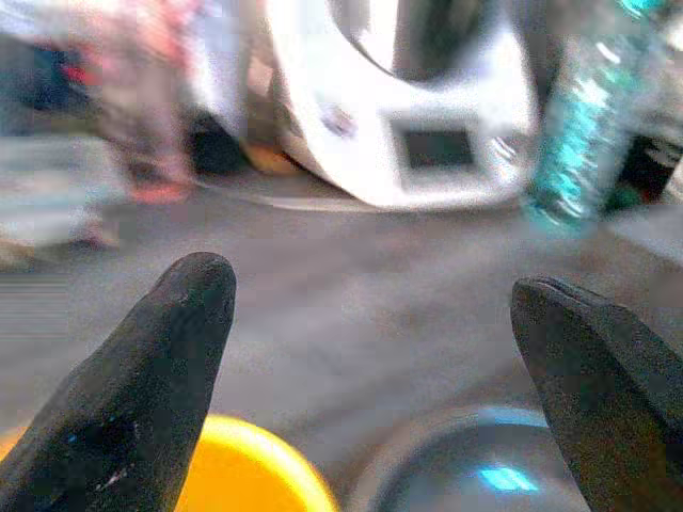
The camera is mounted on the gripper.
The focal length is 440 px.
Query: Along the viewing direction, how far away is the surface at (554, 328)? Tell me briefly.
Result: Its depth is about 0.086 m.
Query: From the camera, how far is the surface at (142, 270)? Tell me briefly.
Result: Approximately 0.337 m.
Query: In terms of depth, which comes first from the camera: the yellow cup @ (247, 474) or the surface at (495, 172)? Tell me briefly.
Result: The yellow cup @ (247, 474) is closer.
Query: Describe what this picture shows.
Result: Two black gripper fingers reach over a greyish surface with a round yellow object and a round dark, shiny object below, while a white appliance with a small dark screen and a teal-tinted bottle stand blurred in the background.
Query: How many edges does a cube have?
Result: Twelve edges
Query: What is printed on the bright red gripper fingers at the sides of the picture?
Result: The gripper fingers are black, not red.
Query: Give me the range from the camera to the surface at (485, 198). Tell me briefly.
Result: It's roughly 0.475 m from the lens.
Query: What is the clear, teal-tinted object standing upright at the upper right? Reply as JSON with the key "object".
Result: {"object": "bottle"}
